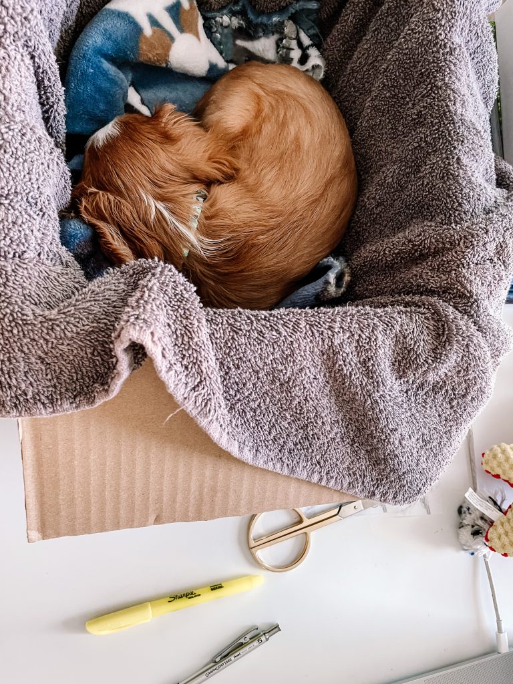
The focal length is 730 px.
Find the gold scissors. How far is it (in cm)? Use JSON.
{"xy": [300, 530], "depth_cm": 56.8}
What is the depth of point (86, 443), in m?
0.41
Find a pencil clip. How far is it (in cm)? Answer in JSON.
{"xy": [236, 644], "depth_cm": 55.5}
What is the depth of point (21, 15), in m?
0.42
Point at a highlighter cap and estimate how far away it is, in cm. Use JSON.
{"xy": [119, 620], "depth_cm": 53.1}
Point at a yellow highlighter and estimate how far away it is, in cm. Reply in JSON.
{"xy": [169, 604], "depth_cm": 54.1}
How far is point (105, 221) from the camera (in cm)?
50.0
